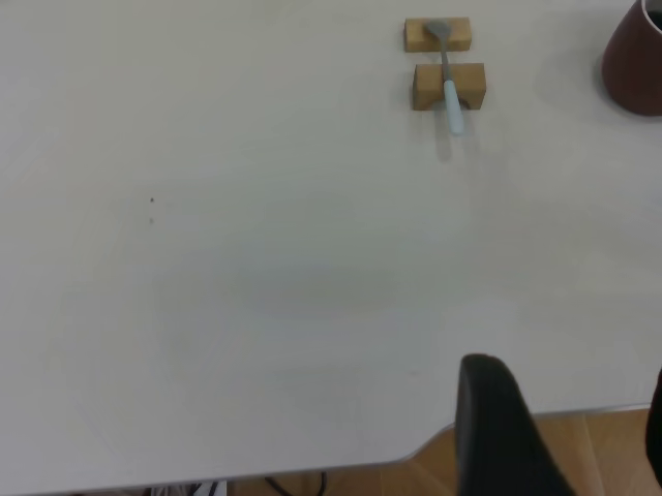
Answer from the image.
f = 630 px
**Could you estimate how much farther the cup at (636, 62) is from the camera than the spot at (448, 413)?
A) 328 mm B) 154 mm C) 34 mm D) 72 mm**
D)

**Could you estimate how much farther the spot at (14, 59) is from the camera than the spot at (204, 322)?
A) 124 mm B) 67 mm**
A)

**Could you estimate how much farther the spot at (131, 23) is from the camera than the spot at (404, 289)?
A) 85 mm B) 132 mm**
B)

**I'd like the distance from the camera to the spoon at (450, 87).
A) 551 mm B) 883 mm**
A)

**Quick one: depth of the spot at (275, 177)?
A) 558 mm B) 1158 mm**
A)

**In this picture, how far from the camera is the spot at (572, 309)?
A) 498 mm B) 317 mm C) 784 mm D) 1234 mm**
A)

